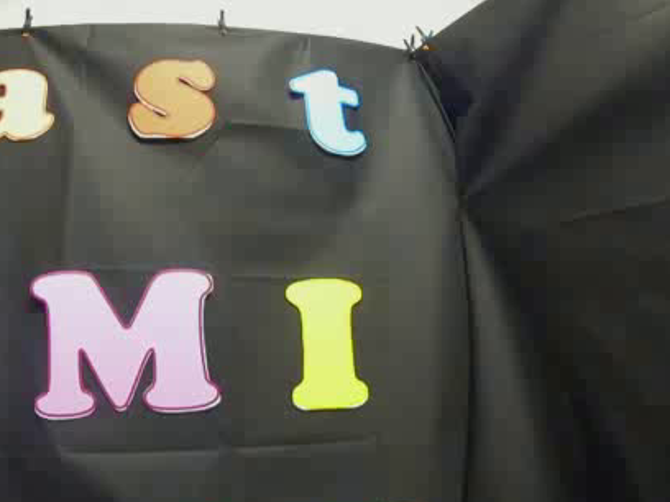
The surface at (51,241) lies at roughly 37.6 in from the camera.
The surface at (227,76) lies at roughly 49.9 in from the camera.
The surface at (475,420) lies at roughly 42.1 in from the camera.
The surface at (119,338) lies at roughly 37.0 in from the camera.
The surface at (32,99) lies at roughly 41.4 in from the camera.
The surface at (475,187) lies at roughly 47.6 in from the camera.
